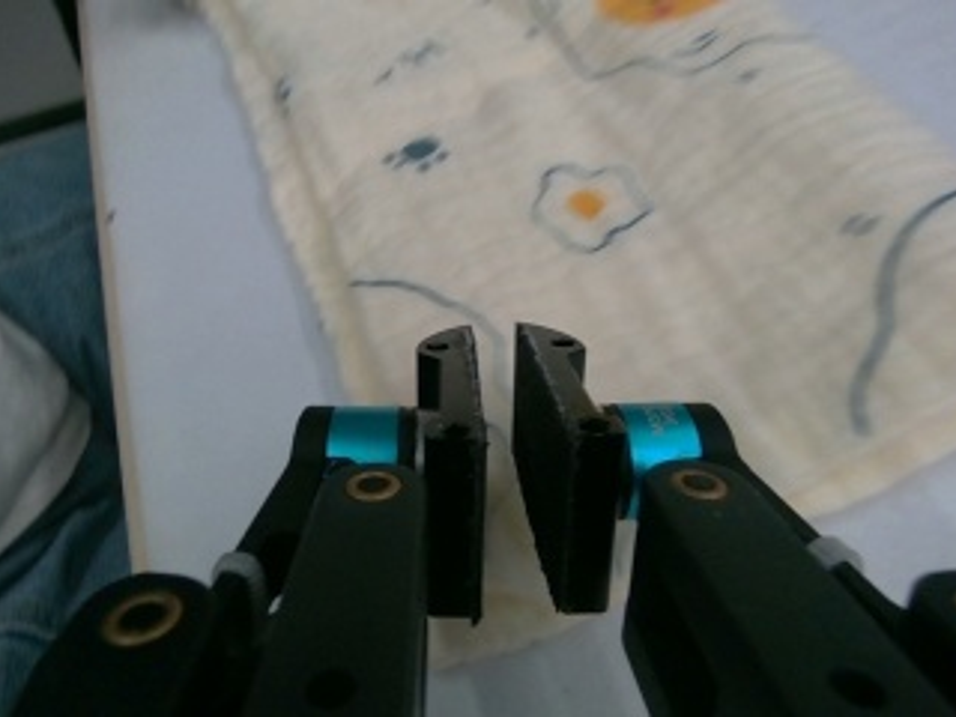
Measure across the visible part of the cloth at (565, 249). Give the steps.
True span ≈ 15.6 cm
Edge pixels: (328, 334), (917, 125)
Span in pixels = √((917 - 328)² + (334 - 125)²) = 625 px
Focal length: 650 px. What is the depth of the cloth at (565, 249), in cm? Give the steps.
Distance = focal length × true span / span in pixels = 650 × 15.6 / 625 = 16.2 cm
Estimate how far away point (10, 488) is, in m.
0.24
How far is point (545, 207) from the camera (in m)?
0.17
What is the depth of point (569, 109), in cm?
18.5
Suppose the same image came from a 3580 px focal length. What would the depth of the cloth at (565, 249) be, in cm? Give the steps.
Distance = focal length × true span / span in pixels = 3580 × 15.6 / 625 = 89.4 cm
